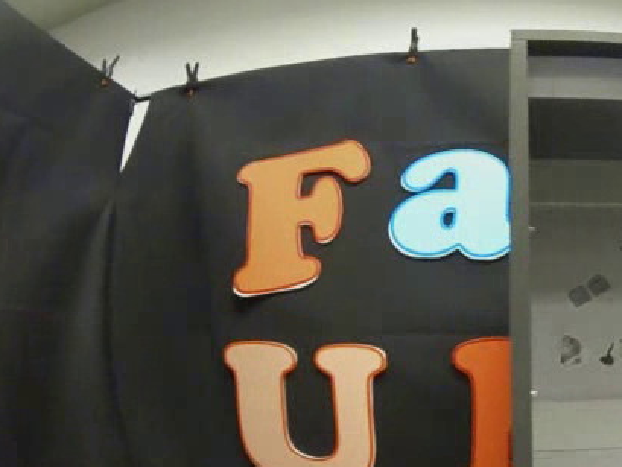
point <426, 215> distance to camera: 84.6 centimetres.
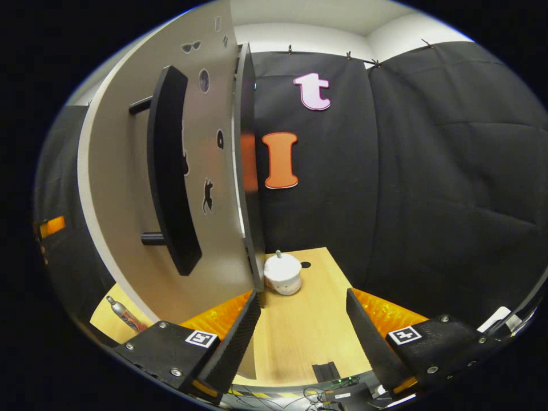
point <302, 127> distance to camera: 80.1 centimetres.
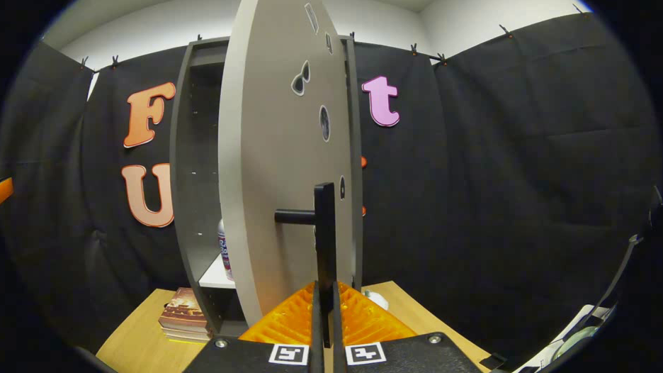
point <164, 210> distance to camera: 65.8 centimetres.
